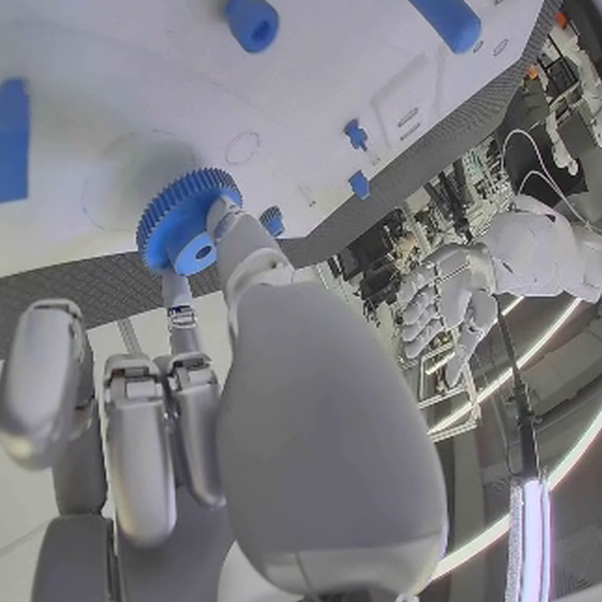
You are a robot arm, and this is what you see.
nearest pick (the spot at pixel (248, 194), the spot at pixel (23, 230)): the spot at pixel (23, 230)
true distance the spot at pixel (390, 163) to the spot at pixel (23, 230): 404 millimetres
nearer the camera, the spot at pixel (191, 153) or the spot at pixel (369, 239): the spot at pixel (191, 153)
